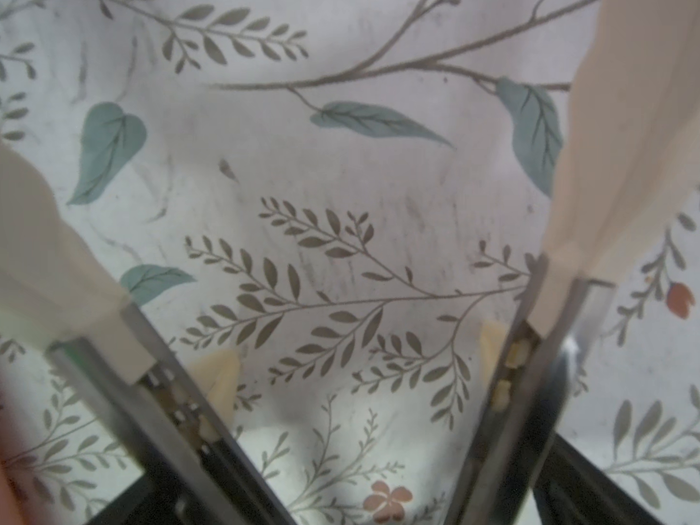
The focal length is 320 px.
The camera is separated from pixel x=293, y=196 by ten centimetres.
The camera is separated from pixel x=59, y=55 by ten centimetres.
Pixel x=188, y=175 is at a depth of ten centimetres.
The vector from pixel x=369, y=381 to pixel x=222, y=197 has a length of seven centimetres.
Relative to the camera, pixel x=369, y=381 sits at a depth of ten centimetres.
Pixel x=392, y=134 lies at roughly ten centimetres from the camera.
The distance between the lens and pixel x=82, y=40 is ten centimetres.
